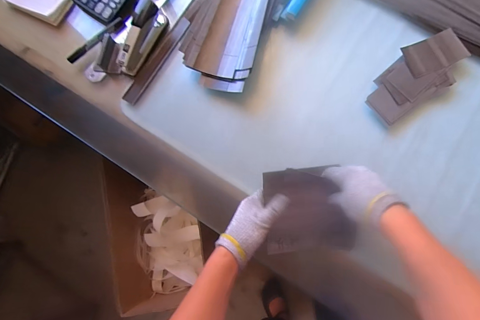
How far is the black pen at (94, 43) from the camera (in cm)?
58.4
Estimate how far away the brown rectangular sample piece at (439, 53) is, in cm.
54.1
